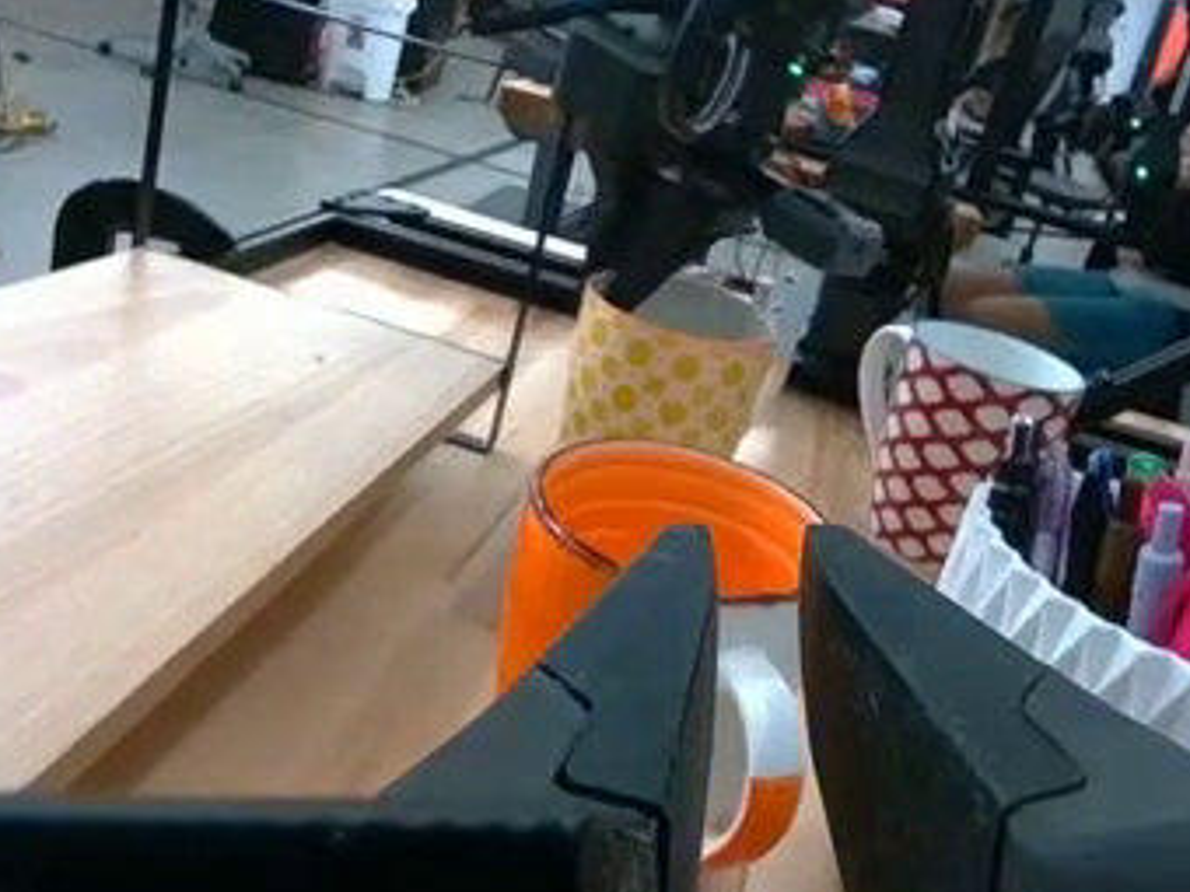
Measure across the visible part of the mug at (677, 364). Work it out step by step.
Real span ≈ 9.0 cm
Endpoints: (572, 355), (770, 372)
Apparent span = √((770 - 572)² + (372 - 355)²) = 199 px
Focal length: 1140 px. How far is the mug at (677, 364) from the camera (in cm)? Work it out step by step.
Depth = focal length × real span / apparent span = 1140 × 9.0 / 199 = 51.6 cm
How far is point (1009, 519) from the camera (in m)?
0.320
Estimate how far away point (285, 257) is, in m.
0.739
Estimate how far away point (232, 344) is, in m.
0.483
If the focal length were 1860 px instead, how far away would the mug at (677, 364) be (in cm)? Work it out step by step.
Depth = focal length × real span / apparent span = 1860 × 9.0 / 199 = 84.1 cm
